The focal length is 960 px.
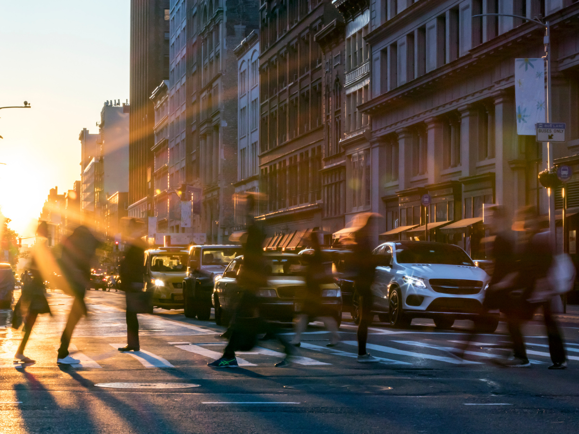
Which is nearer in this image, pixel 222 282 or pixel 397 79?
pixel 222 282

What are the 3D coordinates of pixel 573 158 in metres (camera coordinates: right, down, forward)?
(10.08, -2.06, 34.37)

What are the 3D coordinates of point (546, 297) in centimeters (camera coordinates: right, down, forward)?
(312, 98, 1178)

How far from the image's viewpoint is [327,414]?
8.11m

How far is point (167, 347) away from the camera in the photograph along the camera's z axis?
15.1 metres

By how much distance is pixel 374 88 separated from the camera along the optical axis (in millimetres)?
53958

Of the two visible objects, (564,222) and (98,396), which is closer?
(98,396)

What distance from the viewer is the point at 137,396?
362 inches

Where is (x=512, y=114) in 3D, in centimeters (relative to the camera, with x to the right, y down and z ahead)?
(900, -415, 3916)

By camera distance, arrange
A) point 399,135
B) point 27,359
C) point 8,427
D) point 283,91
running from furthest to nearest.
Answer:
point 283,91, point 399,135, point 27,359, point 8,427

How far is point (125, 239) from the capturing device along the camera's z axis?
44.3 feet

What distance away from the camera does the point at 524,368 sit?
1189 cm

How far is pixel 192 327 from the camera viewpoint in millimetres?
20655

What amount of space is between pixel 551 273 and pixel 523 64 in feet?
71.7

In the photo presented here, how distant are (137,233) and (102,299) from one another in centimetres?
3501

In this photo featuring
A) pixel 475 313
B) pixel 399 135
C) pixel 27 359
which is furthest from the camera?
pixel 399 135

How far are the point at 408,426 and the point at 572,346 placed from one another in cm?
905

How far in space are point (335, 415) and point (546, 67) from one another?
26299 millimetres

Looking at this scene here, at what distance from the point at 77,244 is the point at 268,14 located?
222 feet

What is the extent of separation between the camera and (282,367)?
39.3 ft

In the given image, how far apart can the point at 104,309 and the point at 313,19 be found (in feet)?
125

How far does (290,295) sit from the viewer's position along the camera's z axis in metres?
18.7

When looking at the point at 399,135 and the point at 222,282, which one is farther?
the point at 399,135
